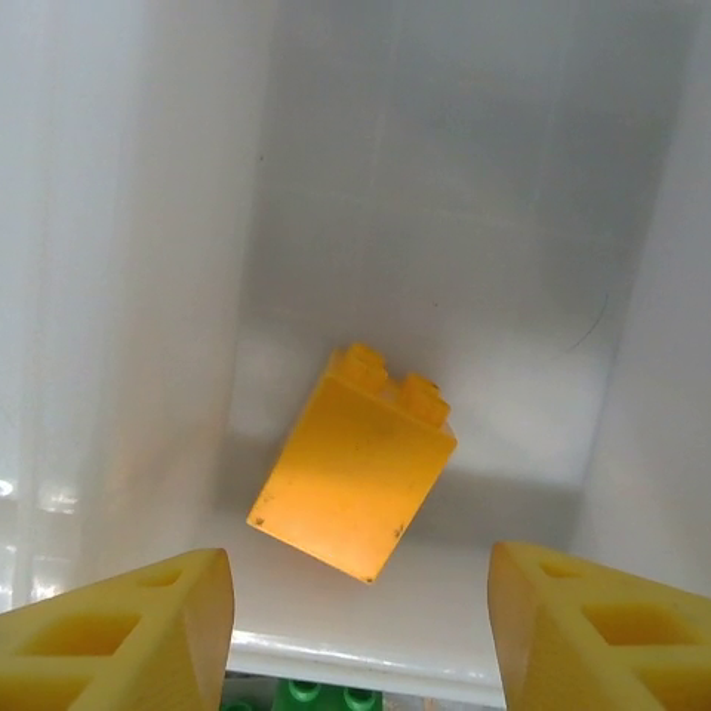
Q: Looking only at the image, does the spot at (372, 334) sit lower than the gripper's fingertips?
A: no
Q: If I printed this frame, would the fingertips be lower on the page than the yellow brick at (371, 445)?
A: yes
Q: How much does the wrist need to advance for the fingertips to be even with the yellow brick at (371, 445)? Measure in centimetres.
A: 3.3 centimetres
